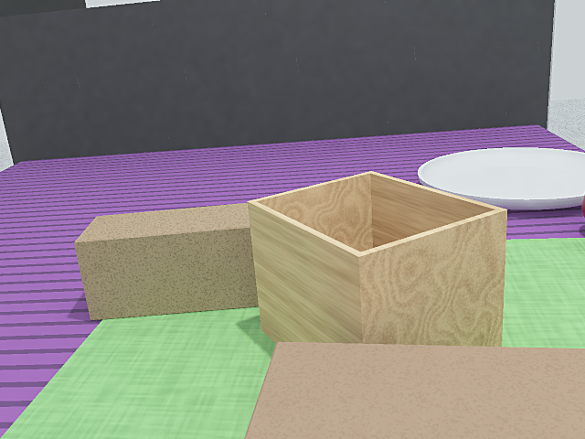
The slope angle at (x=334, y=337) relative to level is 90 degrees.
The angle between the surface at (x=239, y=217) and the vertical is 90 degrees.
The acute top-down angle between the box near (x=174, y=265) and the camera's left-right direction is 2 degrees.
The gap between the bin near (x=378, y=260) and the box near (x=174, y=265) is 0.6 centimetres.
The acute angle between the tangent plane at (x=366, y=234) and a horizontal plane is 90 degrees.
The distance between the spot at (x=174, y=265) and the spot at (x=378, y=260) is 15.5 centimetres.
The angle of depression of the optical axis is 19 degrees.
